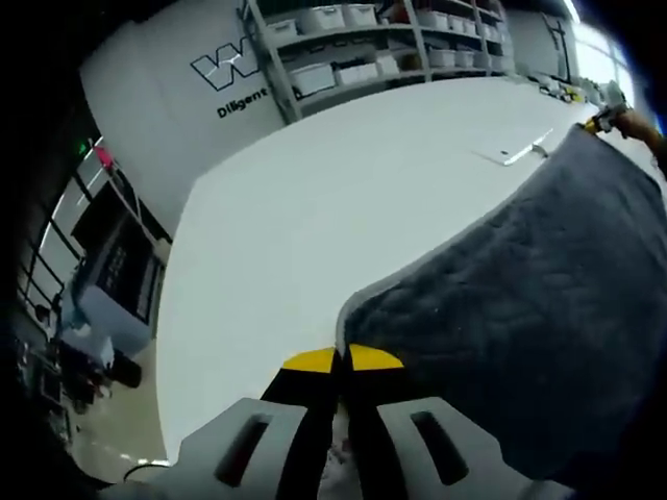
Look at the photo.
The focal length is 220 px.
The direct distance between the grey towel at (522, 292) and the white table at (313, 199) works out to 223mm.
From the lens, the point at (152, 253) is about 1604mm away.
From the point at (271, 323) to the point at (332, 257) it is 71mm.
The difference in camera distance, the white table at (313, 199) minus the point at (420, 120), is -99mm.
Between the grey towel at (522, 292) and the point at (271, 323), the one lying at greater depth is the point at (271, 323).
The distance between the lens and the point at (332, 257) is 178mm.
